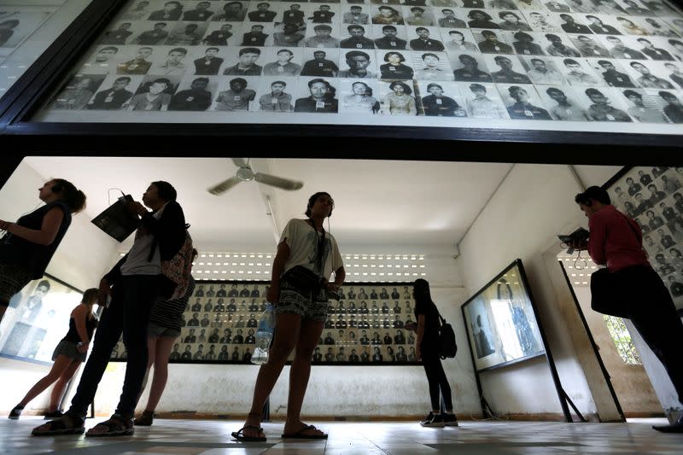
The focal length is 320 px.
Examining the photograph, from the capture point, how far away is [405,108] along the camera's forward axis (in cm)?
148

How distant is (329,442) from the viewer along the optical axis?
4.03 feet

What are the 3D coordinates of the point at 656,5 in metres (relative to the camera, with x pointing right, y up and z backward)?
(2.18, 1.54, -2.24)

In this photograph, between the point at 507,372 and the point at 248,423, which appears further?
the point at 507,372

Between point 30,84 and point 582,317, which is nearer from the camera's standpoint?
point 30,84

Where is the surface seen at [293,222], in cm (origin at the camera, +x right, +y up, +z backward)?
(-26, 3, -172)

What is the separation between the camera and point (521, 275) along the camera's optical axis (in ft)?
13.6

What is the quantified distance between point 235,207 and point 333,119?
4615 mm

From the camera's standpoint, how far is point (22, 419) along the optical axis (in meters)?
2.86

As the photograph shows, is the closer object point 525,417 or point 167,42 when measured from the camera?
point 167,42

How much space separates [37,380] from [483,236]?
7.05 meters

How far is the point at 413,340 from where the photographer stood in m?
5.70

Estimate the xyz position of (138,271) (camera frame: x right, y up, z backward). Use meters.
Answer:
(-0.92, -0.20, -1.47)

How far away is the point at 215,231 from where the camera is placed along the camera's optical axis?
6312 mm

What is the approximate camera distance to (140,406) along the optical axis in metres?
5.20

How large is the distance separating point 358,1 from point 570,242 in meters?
2.09

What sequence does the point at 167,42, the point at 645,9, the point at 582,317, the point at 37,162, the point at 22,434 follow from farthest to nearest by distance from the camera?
the point at 37,162
the point at 582,317
the point at 645,9
the point at 167,42
the point at 22,434

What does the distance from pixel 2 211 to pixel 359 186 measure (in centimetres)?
459

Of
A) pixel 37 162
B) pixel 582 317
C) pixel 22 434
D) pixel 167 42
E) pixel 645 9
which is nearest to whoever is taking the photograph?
pixel 22 434

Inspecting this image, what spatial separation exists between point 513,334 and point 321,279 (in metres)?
3.77

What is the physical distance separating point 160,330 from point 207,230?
427 centimetres

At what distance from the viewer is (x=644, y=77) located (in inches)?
66.9

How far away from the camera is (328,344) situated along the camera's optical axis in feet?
18.5
